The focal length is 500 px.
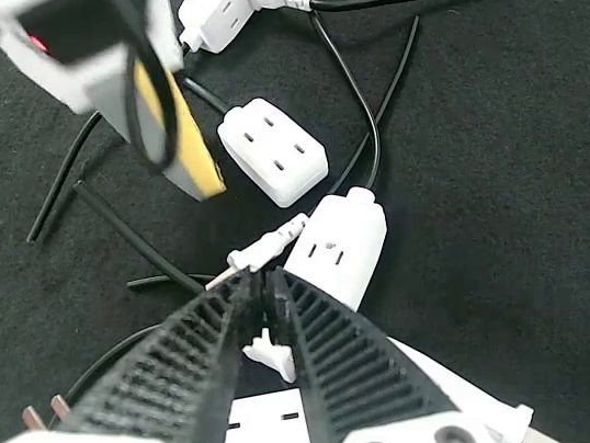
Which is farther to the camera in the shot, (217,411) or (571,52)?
(571,52)

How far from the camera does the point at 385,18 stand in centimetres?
26.5

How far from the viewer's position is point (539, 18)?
250 millimetres

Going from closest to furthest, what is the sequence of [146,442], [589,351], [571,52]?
[146,442] < [589,351] < [571,52]

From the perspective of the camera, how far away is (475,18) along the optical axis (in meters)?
0.256

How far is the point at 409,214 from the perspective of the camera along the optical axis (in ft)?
0.715

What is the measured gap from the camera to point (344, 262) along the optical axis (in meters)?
0.191

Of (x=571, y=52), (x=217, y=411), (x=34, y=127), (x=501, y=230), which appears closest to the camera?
(x=217, y=411)

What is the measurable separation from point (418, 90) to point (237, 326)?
6.68 inches

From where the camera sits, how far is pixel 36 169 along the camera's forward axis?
25.6 cm

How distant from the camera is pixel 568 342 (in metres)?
0.188

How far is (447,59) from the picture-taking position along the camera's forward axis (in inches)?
9.76

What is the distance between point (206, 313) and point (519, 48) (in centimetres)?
21.2

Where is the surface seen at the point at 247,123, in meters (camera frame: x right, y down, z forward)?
(-0.022, -0.045, 0.227)

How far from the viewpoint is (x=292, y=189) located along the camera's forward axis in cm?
21.5

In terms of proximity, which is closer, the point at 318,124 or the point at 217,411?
the point at 217,411

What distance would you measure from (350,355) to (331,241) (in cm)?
9.5

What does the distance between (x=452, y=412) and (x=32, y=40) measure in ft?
0.469

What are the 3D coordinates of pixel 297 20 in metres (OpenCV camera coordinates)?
(0.002, -0.111, 0.273)

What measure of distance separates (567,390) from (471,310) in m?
0.042

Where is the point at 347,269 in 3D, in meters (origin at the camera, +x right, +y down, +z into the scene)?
(0.020, 0.018, 0.190)

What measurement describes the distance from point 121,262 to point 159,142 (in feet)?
0.255

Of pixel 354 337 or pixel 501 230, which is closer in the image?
pixel 354 337
